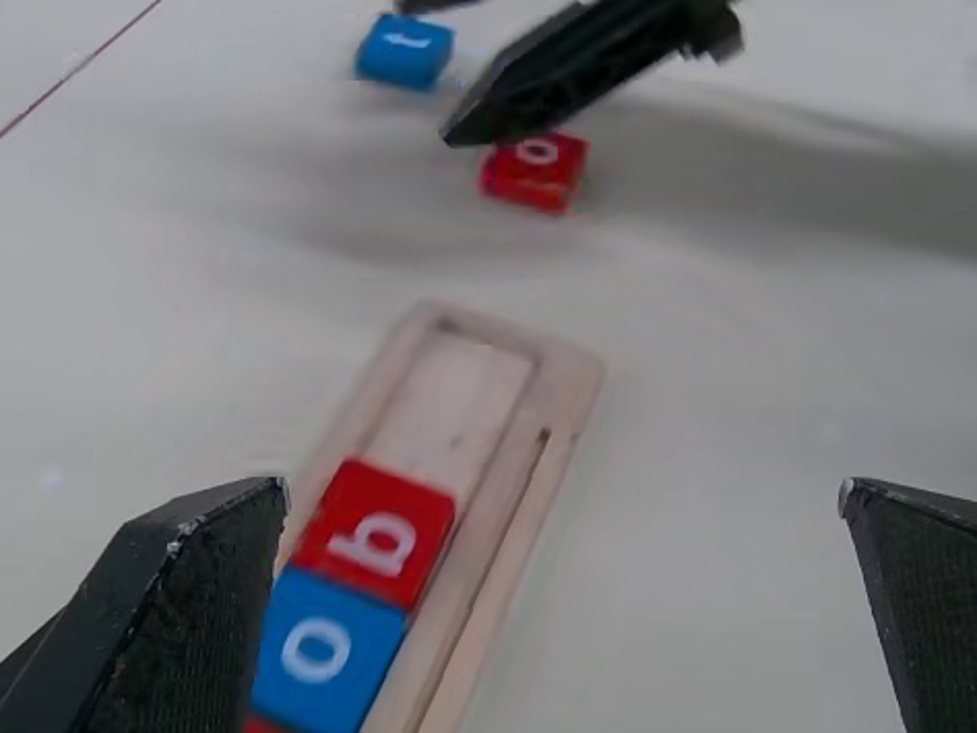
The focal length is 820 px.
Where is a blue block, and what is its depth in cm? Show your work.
Pixel: (403, 50)
Edges: (361, 42), (448, 61)
Apparent span = sqrt((448 - 361)**2 + (61 - 42)**2) = 89 px
Actual span ~ 3.1 cm
Distance from the camera = focal length * actual span / apparent span = 820 * 3.1 / 89 = 28.6 cm
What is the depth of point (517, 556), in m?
0.188
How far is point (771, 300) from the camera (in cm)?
24.5
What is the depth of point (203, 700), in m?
0.075
